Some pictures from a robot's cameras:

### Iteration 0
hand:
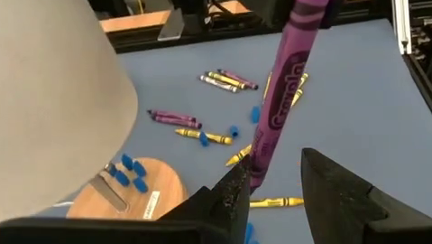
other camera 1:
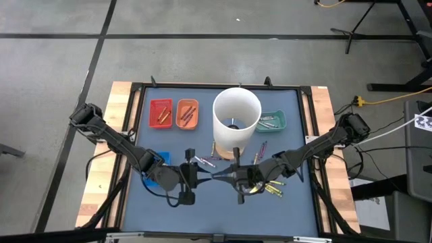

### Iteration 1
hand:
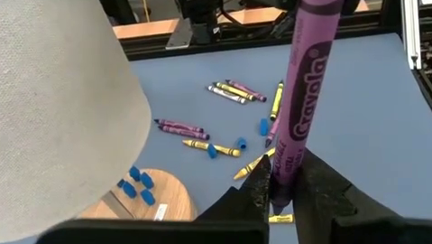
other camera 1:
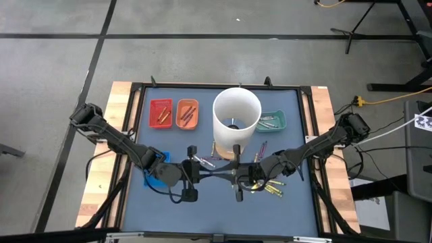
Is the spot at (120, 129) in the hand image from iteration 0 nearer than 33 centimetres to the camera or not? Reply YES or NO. YES
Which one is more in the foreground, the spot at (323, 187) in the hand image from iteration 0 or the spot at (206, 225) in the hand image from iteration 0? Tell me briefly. the spot at (206, 225) in the hand image from iteration 0
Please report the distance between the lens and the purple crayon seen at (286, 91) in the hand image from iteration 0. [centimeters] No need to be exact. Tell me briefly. 9 centimetres or so.
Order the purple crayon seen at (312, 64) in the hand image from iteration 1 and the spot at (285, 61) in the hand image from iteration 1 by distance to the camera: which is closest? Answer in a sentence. The closer one is the purple crayon seen at (312, 64) in the hand image from iteration 1.
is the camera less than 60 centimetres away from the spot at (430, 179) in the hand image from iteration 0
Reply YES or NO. YES
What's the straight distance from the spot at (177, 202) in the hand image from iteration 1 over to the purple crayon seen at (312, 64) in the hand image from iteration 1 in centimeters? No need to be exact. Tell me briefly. roughly 30 centimetres
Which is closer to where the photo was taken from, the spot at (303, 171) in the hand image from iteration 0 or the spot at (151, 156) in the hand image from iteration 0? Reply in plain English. Should be the spot at (303, 171) in the hand image from iteration 0.
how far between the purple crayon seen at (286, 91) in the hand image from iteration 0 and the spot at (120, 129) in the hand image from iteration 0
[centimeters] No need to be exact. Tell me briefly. Somewhere around 15 centimetres.
